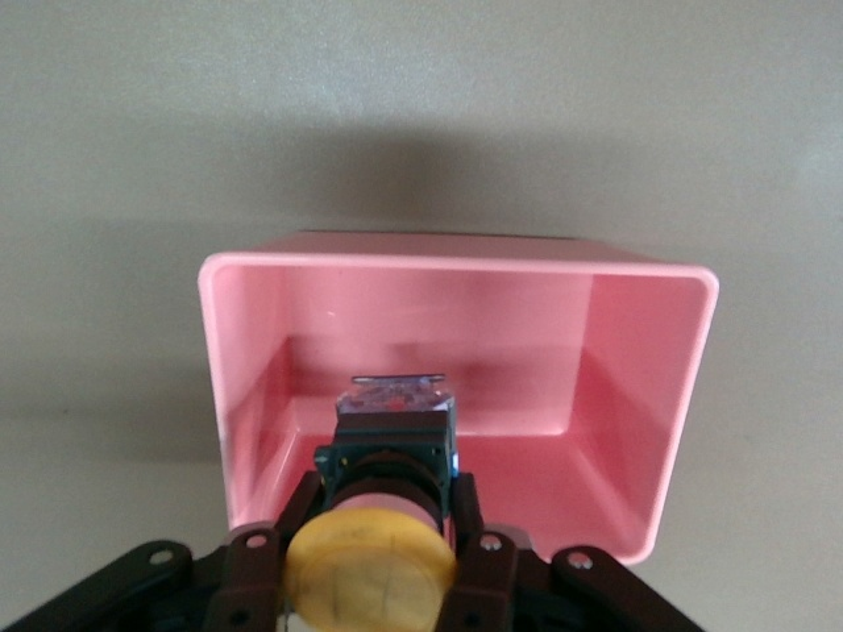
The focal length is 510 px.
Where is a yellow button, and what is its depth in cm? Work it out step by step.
Position in the image: (370, 569)
Edges: (285, 570), (455, 570)
Apparent size = 455 - 285 = 170 px
Real size ≈ 3.6 cm
Distance = focal length * real size / apparent size = 510 * 3.6 / 170 = 10.8 cm
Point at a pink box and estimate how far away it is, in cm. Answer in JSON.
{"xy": [567, 342], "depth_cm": 22.6}
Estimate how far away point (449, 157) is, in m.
0.197
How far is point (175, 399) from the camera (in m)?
0.225
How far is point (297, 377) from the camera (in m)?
0.223
